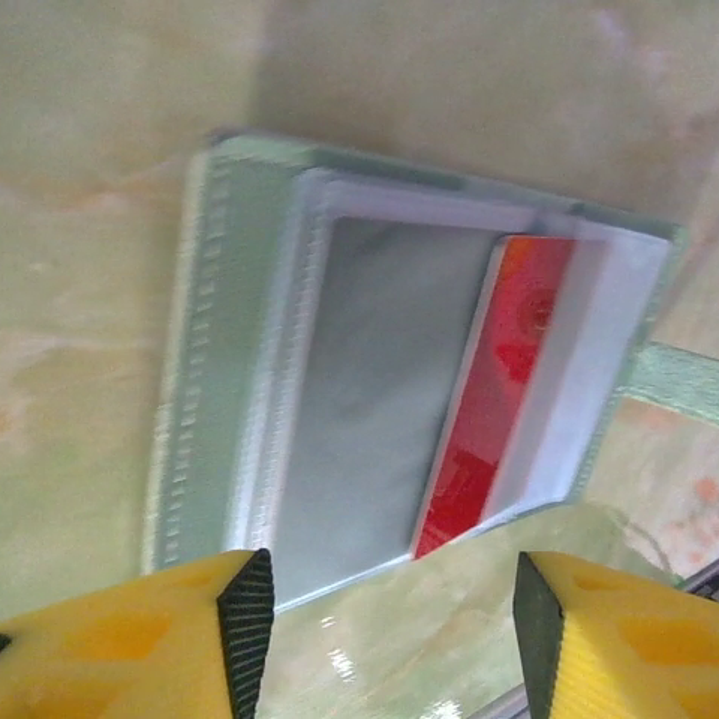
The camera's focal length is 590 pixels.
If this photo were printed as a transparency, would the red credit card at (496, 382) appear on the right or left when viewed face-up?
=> right
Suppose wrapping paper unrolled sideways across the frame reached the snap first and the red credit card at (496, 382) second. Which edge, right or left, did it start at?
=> right
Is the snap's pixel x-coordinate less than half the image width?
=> no
